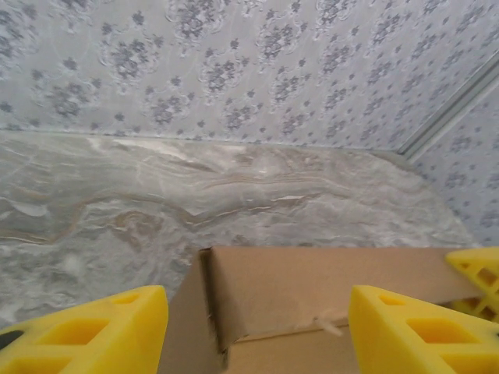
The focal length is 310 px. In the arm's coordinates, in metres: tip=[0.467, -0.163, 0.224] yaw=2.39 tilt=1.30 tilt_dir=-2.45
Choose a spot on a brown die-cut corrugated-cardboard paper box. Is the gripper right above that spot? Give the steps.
Brown die-cut corrugated-cardboard paper box: at (255, 309)
Going straight down, the gripper lands at: (207, 351)
Error right in the picture ~ 0.015 m
Error up in the picture ~ 0.014 m
Picture right, in the arm's axes = (cos(yaw), sin(yaw)) = (cos(2.39), sin(2.39)) = (-0.731, 0.683)
Picture up, in the arm's axes = (-sin(yaw), cos(yaw)) = (-0.683, -0.731)
Move = error right * picture right + error up * picture up = 0.015 * (-0.731, 0.683) + 0.014 * (-0.683, -0.731) = (-0.021, 0.000) m
New position = tip + move = (0.467, -0.163) + (-0.021, 0.000) = (0.446, -0.163) m
Length of the move = sqrt((-0.021)**2 + 0.000**2) = 0.021 m
Lined up (within 0.02 m)? 0.021 >= 0.02, so no
